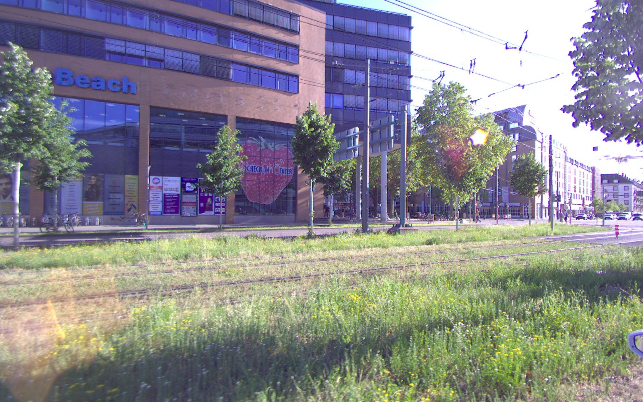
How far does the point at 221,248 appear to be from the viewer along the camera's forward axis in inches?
464

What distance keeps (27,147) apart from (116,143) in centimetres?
2045

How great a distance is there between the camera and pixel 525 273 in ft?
24.2

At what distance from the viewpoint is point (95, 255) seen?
31.5 ft

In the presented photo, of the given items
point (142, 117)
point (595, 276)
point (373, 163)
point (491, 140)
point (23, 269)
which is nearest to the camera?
point (595, 276)

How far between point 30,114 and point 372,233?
14.8m

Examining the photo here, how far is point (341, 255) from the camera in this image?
10798mm

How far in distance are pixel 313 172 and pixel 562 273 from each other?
1145 centimetres

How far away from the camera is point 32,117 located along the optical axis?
10.8 meters

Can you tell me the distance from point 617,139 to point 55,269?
1279 centimetres

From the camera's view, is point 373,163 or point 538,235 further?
point 373,163

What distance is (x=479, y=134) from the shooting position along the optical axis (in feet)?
145

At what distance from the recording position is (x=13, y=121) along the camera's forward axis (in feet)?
35.5

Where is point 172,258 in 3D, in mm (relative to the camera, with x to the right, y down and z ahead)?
(-4658, 1621, 10163)

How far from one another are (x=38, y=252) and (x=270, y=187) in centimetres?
2540

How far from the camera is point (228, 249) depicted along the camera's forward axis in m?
11.5

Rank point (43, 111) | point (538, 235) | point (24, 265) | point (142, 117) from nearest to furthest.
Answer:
point (24, 265) → point (43, 111) → point (538, 235) → point (142, 117)

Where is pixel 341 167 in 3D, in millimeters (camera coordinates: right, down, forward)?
(1558, -3093, 29725)

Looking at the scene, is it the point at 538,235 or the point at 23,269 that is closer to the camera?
the point at 23,269

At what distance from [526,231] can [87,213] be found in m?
34.1

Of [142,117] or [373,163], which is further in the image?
[373,163]

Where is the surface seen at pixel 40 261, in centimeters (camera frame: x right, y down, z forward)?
(-774, 152, 900)

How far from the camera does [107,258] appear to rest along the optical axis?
957 centimetres
